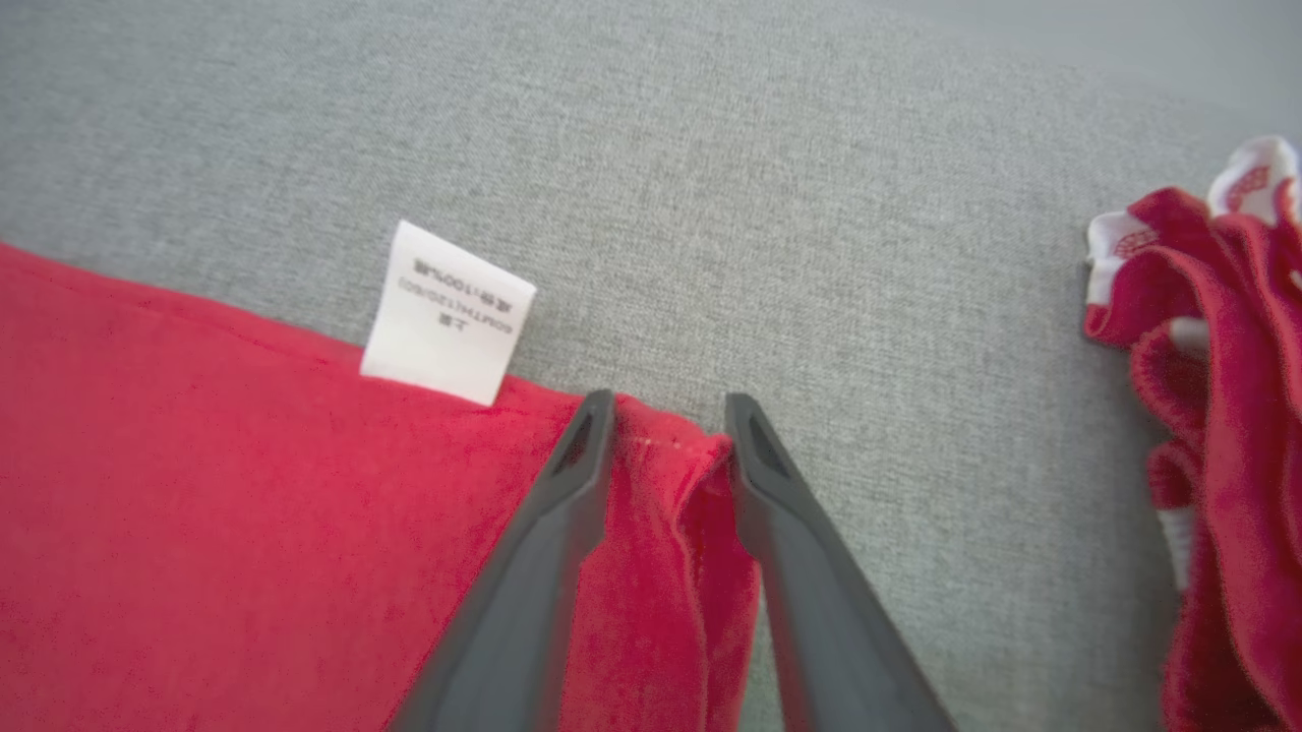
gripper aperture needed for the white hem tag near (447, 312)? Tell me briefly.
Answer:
Width-wise, the white hem tag near (447, 312) comes in at 2.6 centimeters.
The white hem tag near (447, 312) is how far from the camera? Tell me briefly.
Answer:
The white hem tag near (447, 312) is at a depth of 9.4 centimeters.
